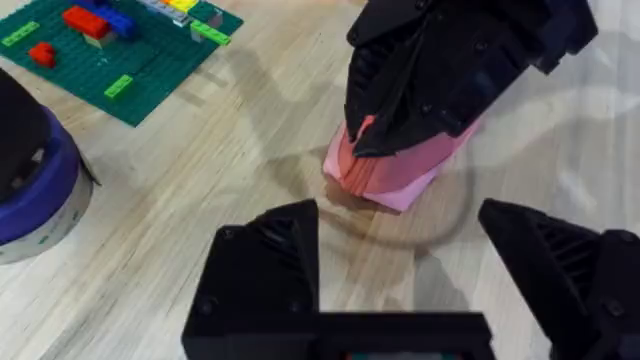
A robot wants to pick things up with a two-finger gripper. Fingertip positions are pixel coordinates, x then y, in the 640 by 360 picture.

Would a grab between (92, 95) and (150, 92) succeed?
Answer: Yes

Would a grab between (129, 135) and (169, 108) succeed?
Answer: No

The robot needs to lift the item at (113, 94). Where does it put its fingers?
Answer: [[106, 85], [137, 103]]

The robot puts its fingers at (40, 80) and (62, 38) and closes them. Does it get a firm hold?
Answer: No

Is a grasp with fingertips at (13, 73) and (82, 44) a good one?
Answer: No

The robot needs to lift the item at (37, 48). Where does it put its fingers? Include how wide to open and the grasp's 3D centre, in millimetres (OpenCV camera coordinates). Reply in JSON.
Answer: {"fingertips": [[20, 60], [72, 58]], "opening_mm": 38, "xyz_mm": [-225, -104, 303]}

